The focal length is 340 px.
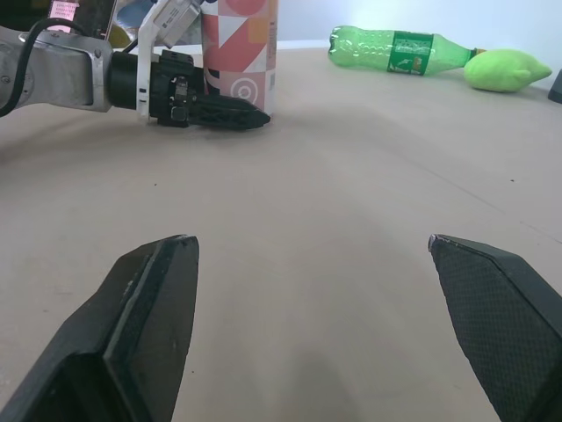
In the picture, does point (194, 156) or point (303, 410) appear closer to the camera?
point (303, 410)

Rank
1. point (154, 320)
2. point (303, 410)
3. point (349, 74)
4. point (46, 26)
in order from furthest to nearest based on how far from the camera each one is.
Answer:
point (349, 74)
point (46, 26)
point (303, 410)
point (154, 320)

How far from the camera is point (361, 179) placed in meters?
0.244

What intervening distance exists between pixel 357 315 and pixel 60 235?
16.0 cm

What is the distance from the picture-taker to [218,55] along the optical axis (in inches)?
11.38

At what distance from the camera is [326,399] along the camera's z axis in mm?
117

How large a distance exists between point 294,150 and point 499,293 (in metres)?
0.223

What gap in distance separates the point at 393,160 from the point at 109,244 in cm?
20.8

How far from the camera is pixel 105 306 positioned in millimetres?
60

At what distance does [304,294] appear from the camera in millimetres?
154

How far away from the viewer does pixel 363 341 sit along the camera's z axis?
13.4 centimetres

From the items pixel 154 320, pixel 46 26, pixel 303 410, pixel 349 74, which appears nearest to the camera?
pixel 154 320

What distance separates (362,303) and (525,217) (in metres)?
0.135

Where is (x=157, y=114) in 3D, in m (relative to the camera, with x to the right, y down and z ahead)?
(-0.108, -0.085, 0.299)

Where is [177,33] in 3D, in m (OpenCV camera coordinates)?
(-0.084, -0.144, 0.277)

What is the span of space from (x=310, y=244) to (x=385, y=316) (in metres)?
0.056

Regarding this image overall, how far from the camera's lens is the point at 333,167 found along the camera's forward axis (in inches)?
10.20

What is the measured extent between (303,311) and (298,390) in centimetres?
3.4

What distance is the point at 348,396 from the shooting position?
0.385 feet

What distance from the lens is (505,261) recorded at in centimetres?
7.3

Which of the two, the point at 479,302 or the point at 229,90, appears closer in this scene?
the point at 479,302

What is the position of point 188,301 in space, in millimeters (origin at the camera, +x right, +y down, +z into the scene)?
(-23, 22, 87)

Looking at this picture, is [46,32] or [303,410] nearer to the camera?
[303,410]
